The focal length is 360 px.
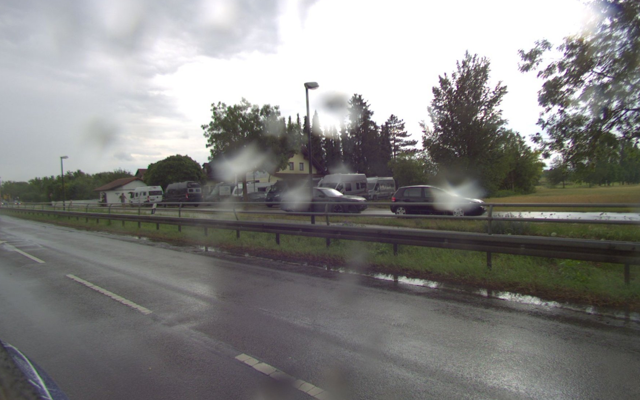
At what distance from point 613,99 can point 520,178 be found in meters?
40.2

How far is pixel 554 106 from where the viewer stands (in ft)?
69.5

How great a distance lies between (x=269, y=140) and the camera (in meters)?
32.4

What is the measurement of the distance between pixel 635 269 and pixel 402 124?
69.9 meters

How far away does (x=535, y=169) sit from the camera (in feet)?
171

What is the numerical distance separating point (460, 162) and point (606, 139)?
497 inches

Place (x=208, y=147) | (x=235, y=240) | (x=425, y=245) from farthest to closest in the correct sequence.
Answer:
(x=208, y=147) > (x=235, y=240) > (x=425, y=245)

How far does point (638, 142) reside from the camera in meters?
19.1

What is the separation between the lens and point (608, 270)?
21.2 ft

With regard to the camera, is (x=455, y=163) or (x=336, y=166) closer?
(x=455, y=163)

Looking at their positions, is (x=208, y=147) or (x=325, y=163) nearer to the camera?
(x=208, y=147)

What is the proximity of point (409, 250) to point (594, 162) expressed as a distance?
18.6 meters

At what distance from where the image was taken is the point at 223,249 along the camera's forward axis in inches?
416

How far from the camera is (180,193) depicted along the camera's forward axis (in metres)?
40.5

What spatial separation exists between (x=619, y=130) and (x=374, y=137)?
50612 millimetres

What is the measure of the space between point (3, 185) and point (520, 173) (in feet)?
192

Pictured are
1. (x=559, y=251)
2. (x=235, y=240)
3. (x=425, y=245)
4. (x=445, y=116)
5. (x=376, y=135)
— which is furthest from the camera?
(x=376, y=135)

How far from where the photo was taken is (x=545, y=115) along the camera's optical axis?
841 inches

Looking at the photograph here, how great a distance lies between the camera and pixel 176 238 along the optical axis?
13.0 m

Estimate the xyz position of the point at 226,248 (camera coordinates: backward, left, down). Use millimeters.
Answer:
(-10642, 2744, 1372)

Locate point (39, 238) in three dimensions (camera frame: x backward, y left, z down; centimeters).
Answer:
(-1509, 1157, 153)

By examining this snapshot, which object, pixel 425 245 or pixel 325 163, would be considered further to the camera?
pixel 325 163

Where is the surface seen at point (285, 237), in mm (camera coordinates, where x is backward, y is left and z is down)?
(-11808, 1126, 1190)
